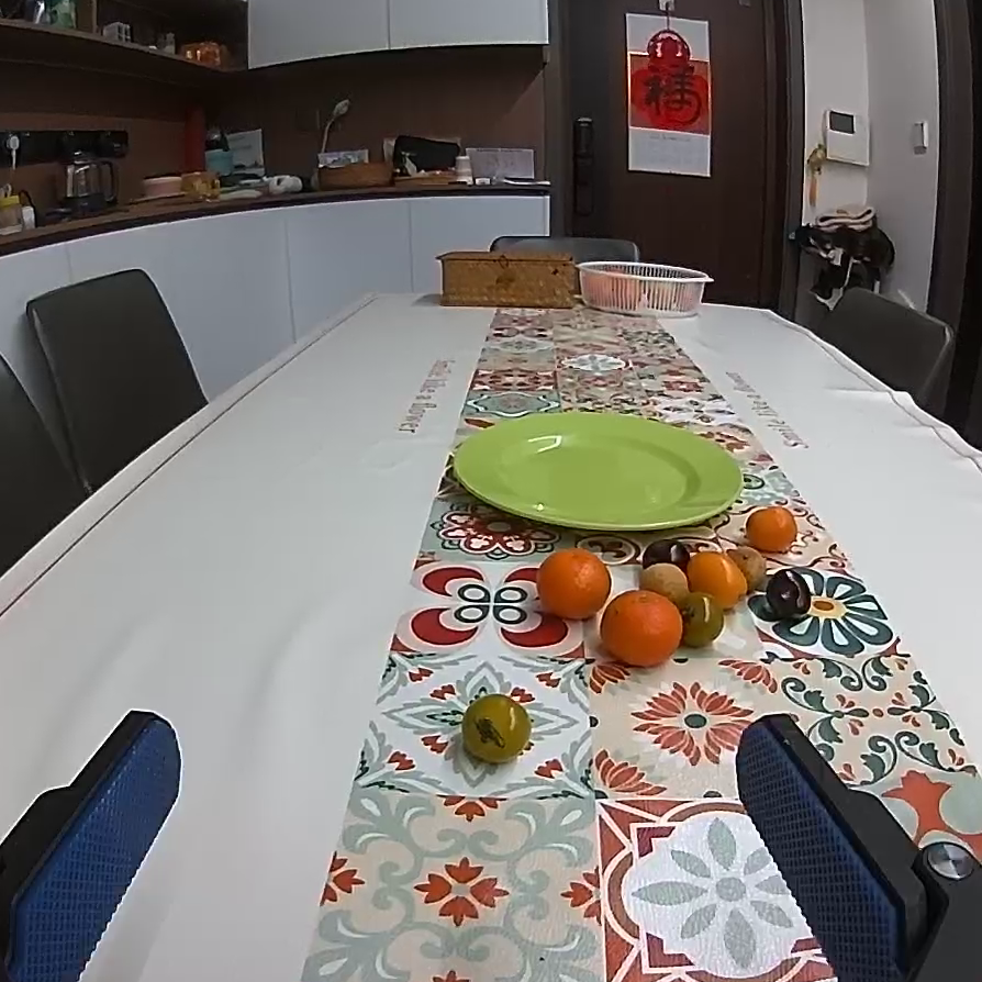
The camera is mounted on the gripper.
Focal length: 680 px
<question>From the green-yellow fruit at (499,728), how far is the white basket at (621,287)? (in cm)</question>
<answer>About 110.5 cm, straight-line.</answer>
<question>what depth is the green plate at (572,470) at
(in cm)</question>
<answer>About 53.1 cm from the camera.</answer>
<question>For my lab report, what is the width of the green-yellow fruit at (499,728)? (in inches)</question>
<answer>About 1.1 in.</answer>
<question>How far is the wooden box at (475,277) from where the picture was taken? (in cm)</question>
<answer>Roughly 123.6 cm.</answer>
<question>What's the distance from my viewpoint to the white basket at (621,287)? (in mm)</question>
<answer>1189 mm.</answer>
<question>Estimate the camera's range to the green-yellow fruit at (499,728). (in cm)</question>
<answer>It's 26.5 cm away.</answer>
